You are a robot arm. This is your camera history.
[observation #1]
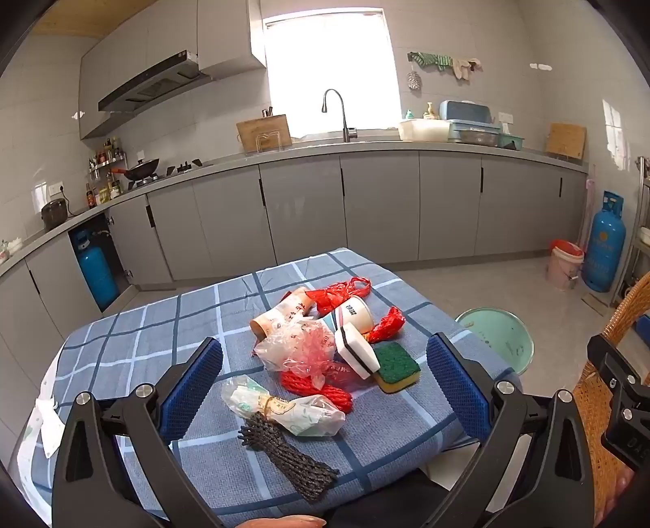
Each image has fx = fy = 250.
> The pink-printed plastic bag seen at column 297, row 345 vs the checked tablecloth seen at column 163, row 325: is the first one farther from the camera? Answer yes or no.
No
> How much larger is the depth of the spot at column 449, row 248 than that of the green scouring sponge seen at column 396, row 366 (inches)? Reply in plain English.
43.4 inches behind.
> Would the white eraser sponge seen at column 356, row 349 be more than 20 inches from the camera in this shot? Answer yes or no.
No
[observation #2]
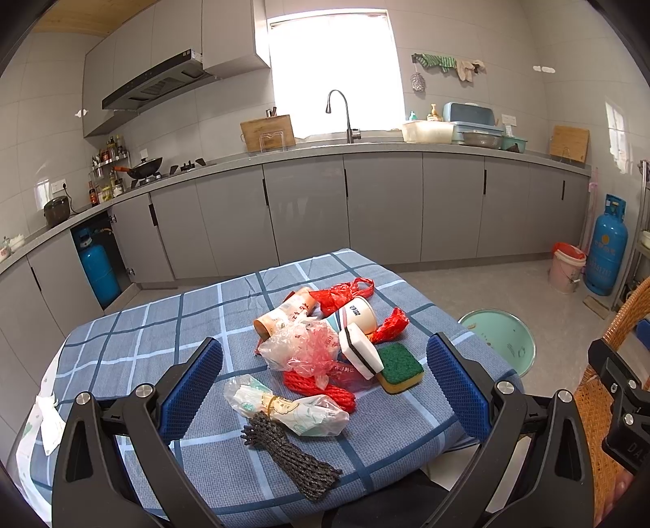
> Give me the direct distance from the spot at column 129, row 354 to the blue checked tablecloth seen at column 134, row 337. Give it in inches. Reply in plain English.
It comes to 2.2 inches.
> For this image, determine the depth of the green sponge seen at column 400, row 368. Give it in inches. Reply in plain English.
It's roughly 11.7 inches from the lens.
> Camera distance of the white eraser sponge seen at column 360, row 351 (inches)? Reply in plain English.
It's about 11.1 inches away.
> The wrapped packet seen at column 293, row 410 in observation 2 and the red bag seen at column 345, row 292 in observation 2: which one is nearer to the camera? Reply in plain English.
It's the wrapped packet.
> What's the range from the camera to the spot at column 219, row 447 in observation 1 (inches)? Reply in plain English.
It's 9.1 inches away.
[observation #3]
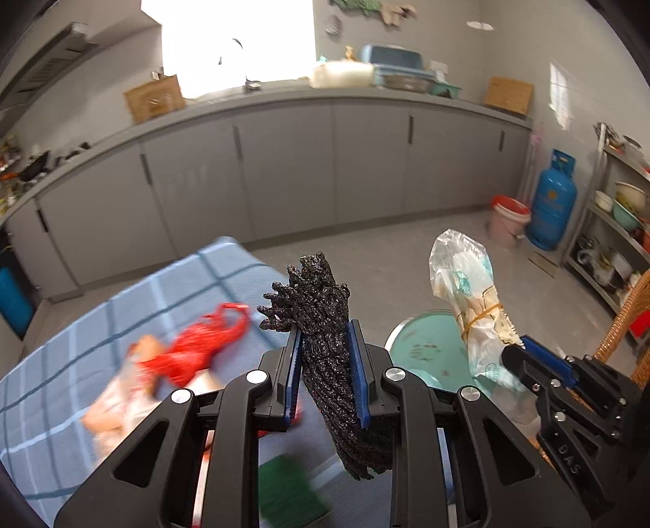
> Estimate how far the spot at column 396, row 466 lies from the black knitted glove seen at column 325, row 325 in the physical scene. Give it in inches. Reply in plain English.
Straight line: 2.8 inches.
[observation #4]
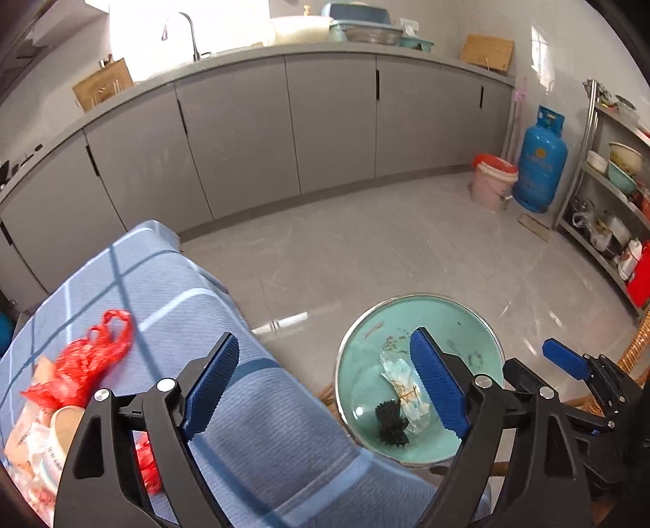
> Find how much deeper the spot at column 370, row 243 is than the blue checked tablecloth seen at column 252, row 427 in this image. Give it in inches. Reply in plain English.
Just about 34.4 inches.
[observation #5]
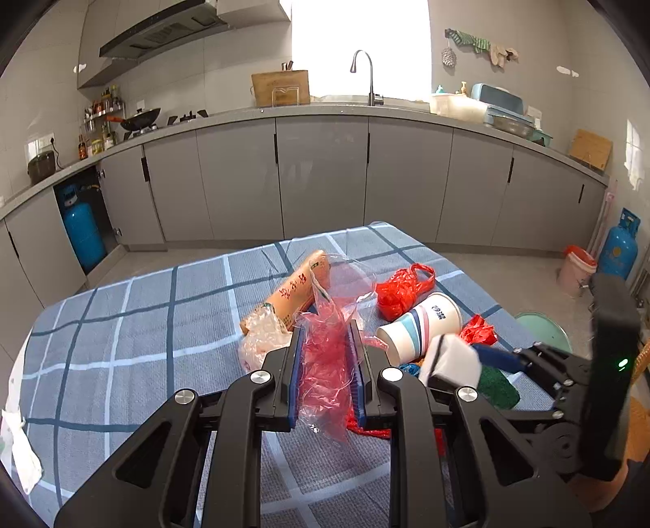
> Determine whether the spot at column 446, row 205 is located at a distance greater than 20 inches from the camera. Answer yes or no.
Yes
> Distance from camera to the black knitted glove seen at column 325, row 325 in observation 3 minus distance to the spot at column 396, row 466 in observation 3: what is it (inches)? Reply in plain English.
The gap is 2.7 inches.
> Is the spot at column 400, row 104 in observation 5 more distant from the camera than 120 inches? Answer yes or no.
No
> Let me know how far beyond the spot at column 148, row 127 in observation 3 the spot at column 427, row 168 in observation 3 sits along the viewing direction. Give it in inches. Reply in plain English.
About 19.9 inches further away.
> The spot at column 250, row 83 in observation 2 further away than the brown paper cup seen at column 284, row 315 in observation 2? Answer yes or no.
Yes
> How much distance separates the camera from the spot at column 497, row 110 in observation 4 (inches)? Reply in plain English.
Around 45.5 inches.
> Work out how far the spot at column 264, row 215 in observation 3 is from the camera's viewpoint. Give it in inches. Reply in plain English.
Depth: 45.9 inches.
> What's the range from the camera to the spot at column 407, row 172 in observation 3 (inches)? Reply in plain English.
Maybe 48.1 inches.
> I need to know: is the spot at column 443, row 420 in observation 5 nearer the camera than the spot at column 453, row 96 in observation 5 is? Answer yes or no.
Yes
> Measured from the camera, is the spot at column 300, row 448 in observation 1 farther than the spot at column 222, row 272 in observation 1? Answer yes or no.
No
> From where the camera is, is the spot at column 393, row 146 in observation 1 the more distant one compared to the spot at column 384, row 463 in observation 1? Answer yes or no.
Yes
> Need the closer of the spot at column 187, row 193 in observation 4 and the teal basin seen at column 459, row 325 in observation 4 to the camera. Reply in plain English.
The teal basin seen at column 459, row 325 in observation 4.
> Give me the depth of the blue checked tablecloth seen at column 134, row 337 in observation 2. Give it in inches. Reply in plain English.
It's 16.7 inches away.
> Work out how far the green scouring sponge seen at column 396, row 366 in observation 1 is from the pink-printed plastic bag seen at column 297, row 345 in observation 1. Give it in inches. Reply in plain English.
5.2 inches or so.
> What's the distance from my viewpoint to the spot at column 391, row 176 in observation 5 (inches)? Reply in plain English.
Roughly 44.7 inches from the viewpoint.
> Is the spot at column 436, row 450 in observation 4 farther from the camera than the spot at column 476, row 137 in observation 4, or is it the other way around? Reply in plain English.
I think the spot at column 476, row 137 in observation 4.
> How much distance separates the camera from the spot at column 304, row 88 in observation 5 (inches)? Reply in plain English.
About 49.1 inches.
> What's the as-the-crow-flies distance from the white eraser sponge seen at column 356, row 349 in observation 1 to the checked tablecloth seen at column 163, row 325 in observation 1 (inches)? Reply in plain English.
Around 17.2 inches.
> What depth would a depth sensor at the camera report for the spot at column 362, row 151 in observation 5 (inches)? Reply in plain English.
That's 42.3 inches.
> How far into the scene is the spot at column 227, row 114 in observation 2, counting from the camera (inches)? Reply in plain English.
Its depth is about 61.4 inches.
